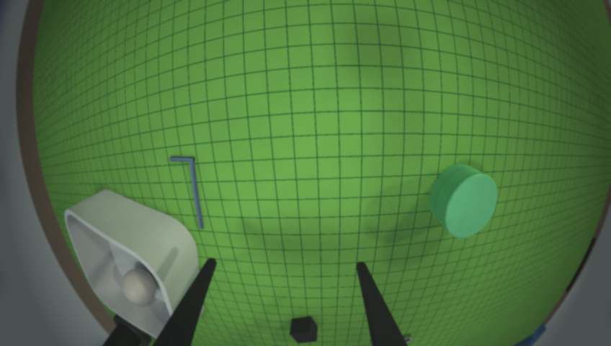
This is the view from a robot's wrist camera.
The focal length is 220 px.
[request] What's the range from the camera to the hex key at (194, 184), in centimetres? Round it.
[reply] roughly 15 cm
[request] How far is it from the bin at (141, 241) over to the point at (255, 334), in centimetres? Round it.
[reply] roughly 18 cm
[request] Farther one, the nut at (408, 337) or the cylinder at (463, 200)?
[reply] the nut
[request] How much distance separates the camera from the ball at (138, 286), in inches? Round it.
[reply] roughly 6 in
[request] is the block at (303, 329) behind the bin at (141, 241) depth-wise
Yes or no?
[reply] yes
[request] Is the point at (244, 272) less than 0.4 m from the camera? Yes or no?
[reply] yes
